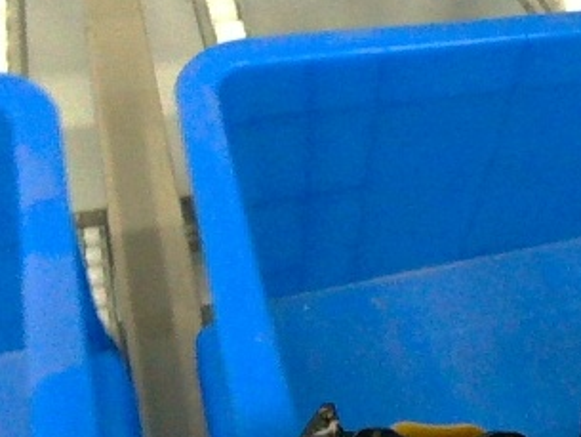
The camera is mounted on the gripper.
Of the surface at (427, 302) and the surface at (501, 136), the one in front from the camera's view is the surface at (501, 136).
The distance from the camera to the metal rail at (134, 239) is 42.3 cm.
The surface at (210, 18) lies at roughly 63.2 cm from the camera.
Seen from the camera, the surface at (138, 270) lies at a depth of 40.5 cm.
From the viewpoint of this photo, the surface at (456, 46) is 30.6 cm away.
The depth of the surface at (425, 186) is 37.0 cm.
